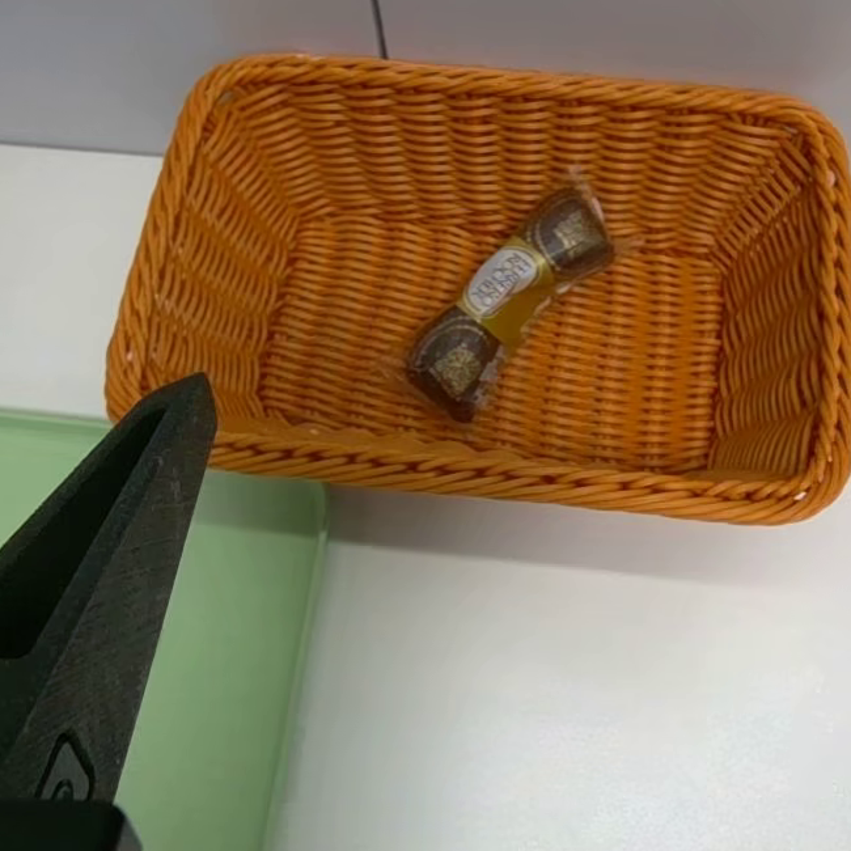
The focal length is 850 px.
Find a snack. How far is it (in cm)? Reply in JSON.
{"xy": [557, 249], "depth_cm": 38.8}
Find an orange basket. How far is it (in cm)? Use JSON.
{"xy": [359, 166], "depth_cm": 42.6}
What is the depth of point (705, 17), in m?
0.35
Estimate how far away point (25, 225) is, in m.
0.47
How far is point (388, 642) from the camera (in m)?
0.39
